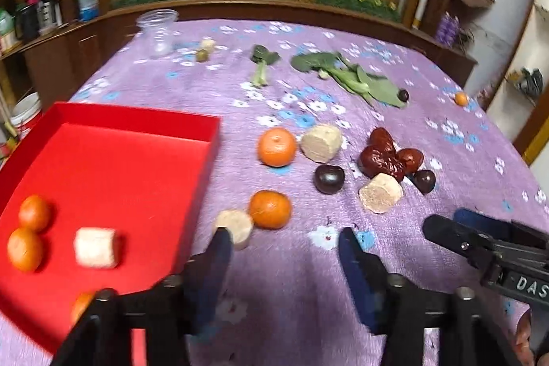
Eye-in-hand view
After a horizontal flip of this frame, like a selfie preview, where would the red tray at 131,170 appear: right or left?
Right
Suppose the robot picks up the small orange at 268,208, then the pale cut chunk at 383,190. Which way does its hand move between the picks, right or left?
Right
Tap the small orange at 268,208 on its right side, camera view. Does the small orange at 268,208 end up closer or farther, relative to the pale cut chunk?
Farther
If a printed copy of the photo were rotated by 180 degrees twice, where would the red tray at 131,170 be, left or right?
Left
